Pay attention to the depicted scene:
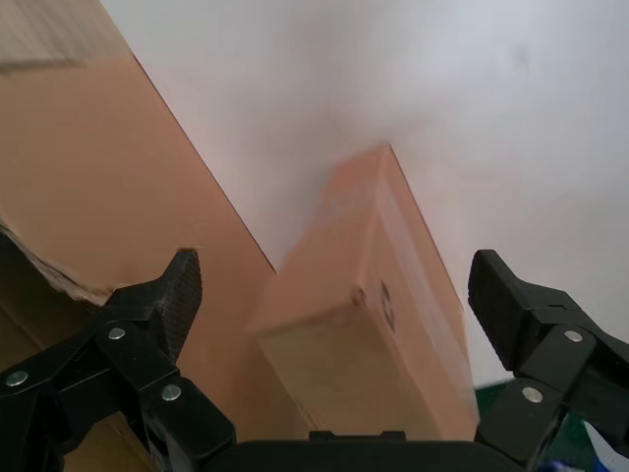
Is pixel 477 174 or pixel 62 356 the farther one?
pixel 477 174

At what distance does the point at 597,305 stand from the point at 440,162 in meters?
0.233

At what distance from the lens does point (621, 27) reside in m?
0.302

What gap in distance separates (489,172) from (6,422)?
0.376m

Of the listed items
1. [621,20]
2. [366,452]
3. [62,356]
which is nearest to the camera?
[366,452]

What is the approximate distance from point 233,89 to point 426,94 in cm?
16.1

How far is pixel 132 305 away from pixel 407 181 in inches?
12.27

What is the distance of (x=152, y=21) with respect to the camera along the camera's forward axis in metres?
0.342

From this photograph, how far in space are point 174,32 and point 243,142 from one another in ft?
0.338

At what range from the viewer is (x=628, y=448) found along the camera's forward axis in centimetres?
9.9

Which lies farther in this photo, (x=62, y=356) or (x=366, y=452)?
(x=62, y=356)

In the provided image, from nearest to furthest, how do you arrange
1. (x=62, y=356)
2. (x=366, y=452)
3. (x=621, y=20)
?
(x=366, y=452), (x=62, y=356), (x=621, y=20)

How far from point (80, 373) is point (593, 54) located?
14.80 inches

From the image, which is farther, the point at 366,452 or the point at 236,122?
the point at 236,122

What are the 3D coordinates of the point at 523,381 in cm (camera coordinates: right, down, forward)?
(4.3, 3.0, 8.7)

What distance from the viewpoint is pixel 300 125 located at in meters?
0.375

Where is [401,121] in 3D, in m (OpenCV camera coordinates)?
(0.073, -0.096, 0.362)

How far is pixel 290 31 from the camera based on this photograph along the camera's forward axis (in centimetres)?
33.4

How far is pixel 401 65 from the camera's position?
1.107ft

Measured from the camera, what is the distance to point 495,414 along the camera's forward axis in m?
0.079

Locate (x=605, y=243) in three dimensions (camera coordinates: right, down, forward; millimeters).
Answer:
(272, 7, 398)

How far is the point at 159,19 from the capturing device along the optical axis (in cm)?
34.1

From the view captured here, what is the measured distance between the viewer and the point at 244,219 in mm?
433
